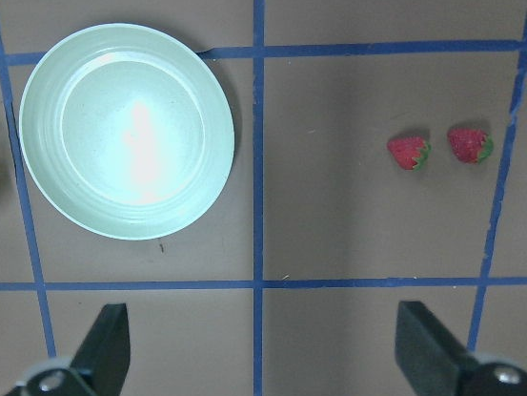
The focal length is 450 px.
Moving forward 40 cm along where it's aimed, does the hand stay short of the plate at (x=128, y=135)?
No
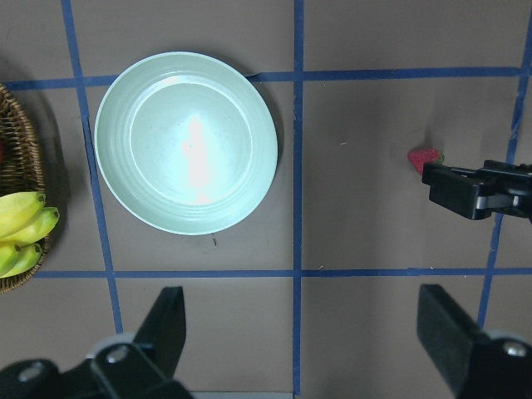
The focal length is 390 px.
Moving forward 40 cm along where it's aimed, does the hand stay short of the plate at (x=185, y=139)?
No
